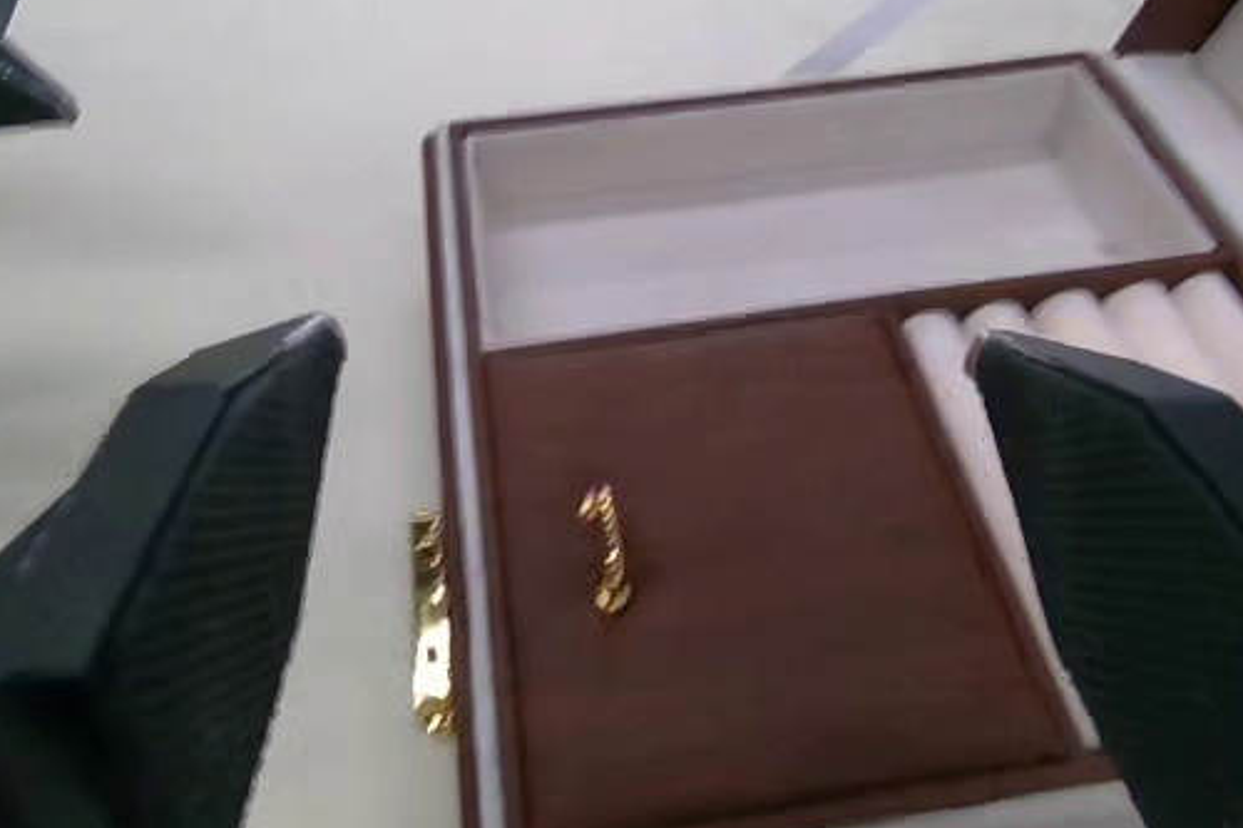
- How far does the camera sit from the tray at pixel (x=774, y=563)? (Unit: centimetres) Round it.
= 15
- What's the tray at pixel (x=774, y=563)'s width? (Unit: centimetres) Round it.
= 8
